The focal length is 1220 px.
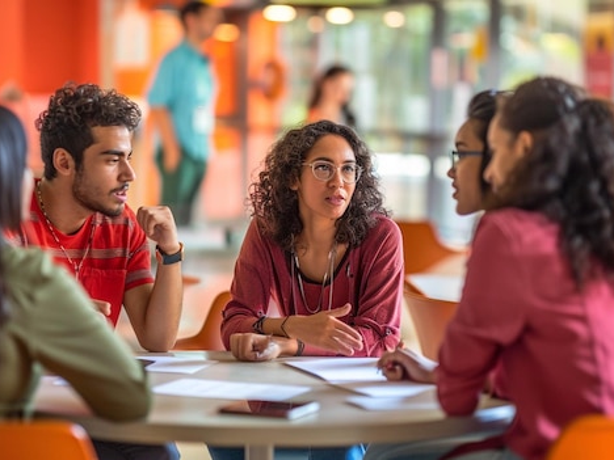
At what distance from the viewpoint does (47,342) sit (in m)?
2.17

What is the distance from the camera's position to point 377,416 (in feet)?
7.57

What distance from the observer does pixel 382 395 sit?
248 centimetres

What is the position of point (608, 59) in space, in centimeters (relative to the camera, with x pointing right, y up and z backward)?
(242, 137, -983)

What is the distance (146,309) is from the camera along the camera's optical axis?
3.25 metres

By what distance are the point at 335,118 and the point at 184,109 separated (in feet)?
4.33

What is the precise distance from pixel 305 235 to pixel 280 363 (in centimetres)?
66

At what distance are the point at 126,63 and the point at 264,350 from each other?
9.32 meters

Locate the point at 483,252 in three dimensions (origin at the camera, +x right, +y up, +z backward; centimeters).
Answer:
(32, -4, -223)

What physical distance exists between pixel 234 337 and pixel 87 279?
513 millimetres

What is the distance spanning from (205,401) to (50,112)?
1203 mm

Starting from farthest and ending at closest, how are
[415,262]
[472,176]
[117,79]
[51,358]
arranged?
[117,79] → [415,262] → [472,176] → [51,358]

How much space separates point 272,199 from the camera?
3.52 metres

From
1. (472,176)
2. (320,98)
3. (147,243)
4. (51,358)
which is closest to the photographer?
(51,358)

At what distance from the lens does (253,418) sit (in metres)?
2.26

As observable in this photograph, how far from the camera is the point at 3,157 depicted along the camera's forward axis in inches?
85.8

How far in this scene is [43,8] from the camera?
11690 millimetres

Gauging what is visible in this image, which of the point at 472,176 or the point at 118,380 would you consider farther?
the point at 472,176

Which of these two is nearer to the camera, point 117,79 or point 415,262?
point 415,262

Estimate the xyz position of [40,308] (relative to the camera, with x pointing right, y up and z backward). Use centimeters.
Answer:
(-47, -14, -216)

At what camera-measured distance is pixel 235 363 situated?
287 cm

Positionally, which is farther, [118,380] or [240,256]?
[240,256]

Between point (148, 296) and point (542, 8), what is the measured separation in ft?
26.1
